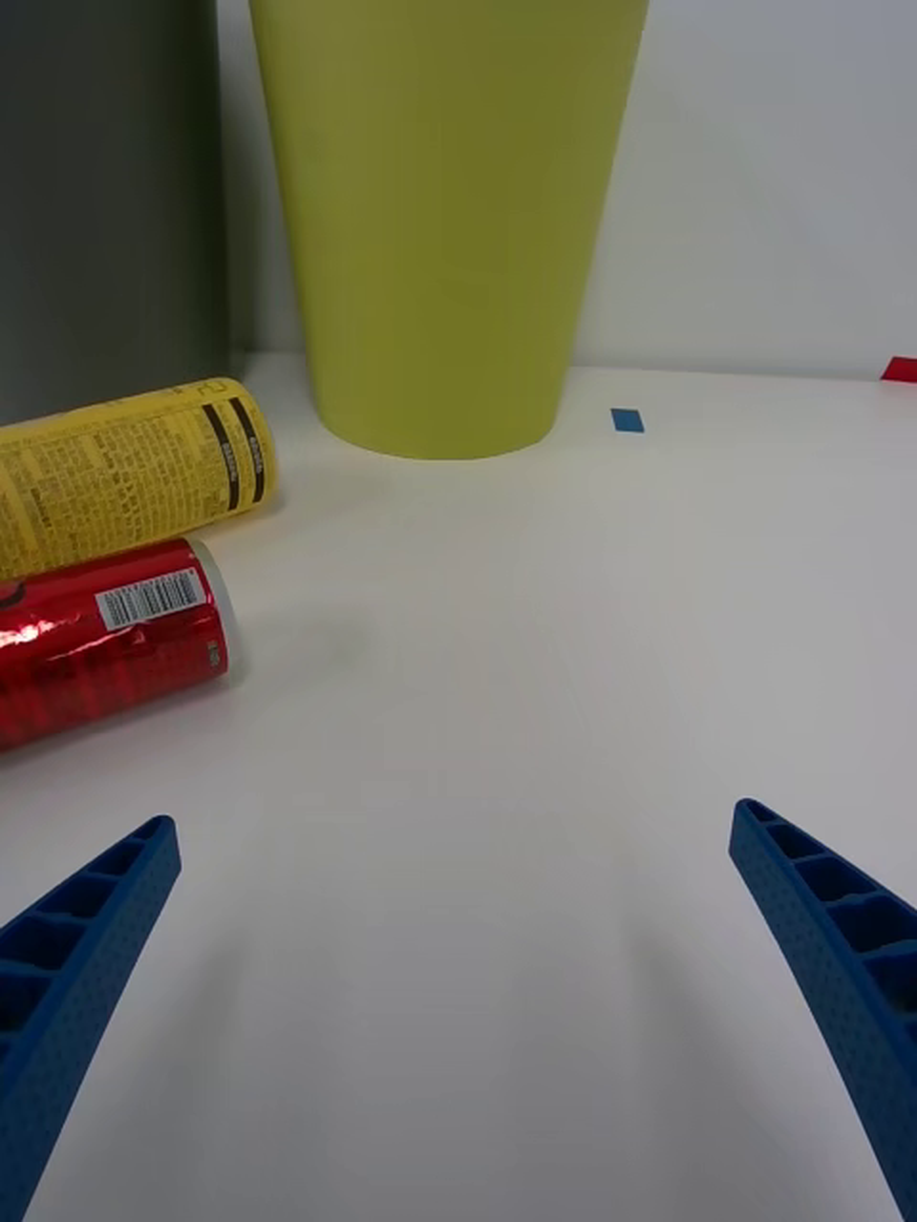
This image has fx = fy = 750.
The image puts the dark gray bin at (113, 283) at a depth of 15.3 inches.
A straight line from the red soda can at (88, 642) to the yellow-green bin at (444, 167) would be 10.1 inches long.
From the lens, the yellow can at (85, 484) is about 11.9 inches away.
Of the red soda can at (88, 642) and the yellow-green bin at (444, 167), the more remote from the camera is the yellow-green bin.
